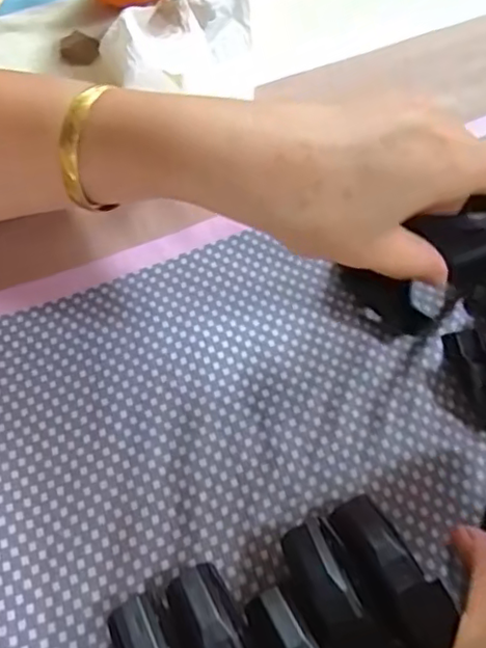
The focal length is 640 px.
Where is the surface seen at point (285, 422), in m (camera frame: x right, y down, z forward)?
(0.016, 0.039, 0.276)

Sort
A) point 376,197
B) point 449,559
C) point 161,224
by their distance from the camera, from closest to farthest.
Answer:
point 376,197 → point 449,559 → point 161,224

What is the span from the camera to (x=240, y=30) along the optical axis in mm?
356

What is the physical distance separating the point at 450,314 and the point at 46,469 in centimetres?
18.5

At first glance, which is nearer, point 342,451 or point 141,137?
point 141,137

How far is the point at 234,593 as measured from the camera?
25.0 centimetres

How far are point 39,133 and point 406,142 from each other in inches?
5.56

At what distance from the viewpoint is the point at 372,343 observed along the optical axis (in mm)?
294

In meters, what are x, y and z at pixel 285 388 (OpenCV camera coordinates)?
(0.017, 0.026, 0.283)

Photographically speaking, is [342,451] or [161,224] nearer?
[342,451]

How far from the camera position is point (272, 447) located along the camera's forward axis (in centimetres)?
27.2

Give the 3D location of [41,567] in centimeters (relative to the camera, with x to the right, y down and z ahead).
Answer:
(-7.6, 8.9, 24.9)

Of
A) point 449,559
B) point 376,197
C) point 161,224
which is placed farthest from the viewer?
point 161,224

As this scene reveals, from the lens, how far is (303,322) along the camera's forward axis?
29.7 centimetres

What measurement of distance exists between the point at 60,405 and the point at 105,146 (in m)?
0.11

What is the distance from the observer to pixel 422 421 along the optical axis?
11.01 inches

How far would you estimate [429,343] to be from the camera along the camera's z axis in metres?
0.29

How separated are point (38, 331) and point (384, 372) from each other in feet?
0.50

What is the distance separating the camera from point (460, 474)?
273mm

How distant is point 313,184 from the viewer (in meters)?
0.22

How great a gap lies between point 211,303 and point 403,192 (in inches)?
4.22

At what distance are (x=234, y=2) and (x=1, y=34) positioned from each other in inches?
6.16

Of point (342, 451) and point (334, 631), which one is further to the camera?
point (342, 451)
